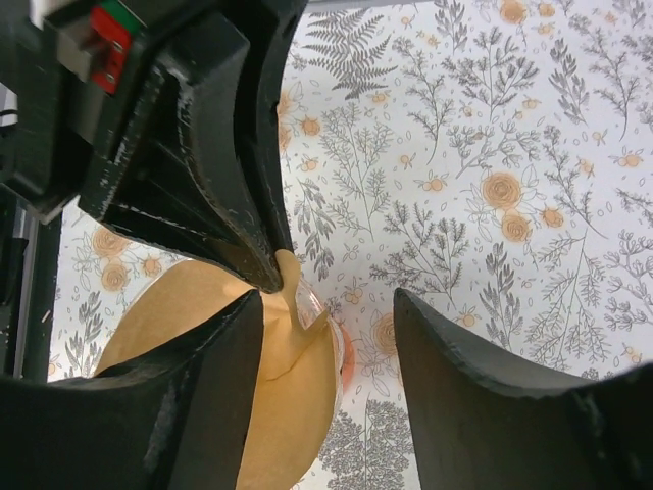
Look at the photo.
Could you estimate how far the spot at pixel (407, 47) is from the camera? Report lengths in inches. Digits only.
17.8
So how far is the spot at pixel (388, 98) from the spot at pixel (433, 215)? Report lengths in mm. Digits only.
142
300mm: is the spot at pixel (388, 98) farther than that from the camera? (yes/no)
yes
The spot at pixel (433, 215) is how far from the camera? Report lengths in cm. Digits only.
40.1
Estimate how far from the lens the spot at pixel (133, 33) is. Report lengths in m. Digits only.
0.079
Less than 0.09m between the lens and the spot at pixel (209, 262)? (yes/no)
no
